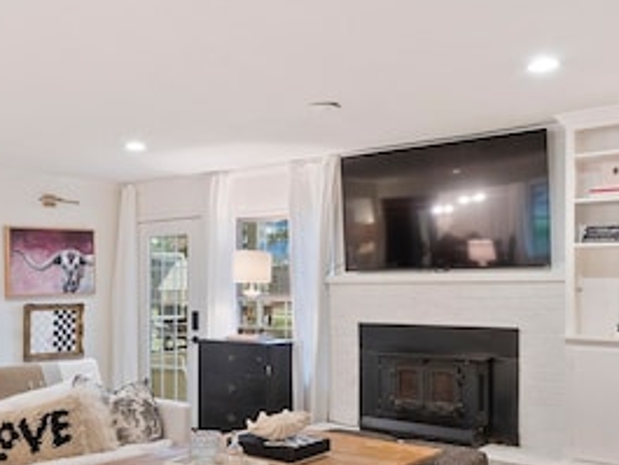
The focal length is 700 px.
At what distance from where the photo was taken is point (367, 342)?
5.41 meters

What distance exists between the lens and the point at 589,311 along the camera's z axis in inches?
180

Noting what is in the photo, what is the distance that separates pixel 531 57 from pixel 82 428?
287 centimetres

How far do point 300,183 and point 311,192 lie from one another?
126mm

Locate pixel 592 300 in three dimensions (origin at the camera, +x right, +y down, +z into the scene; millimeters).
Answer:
(1788, 447, 4583)

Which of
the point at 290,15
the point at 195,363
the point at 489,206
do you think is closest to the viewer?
the point at 290,15

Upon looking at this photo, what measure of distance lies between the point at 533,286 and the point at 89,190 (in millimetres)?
4353

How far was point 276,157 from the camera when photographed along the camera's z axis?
5731 mm

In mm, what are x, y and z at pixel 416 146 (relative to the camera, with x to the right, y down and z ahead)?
(766, -612, 5258)

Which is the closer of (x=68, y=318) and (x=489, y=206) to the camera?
(x=489, y=206)

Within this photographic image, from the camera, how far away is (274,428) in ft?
10.3

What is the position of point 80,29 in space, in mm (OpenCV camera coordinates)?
(-956, -833, 2935)

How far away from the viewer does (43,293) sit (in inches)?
253

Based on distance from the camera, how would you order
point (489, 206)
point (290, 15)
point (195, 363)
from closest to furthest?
point (290, 15) < point (489, 206) < point (195, 363)

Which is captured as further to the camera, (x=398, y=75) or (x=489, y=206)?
(x=489, y=206)

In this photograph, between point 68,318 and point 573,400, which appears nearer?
point 573,400

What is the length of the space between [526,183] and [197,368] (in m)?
3.26

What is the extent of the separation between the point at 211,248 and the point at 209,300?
0.46 m

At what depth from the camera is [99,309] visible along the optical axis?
22.9 ft

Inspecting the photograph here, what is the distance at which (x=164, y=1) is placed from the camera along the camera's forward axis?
8.82ft

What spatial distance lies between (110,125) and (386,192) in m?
2.07

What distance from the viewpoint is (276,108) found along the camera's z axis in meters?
4.25

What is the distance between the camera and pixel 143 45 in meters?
3.14
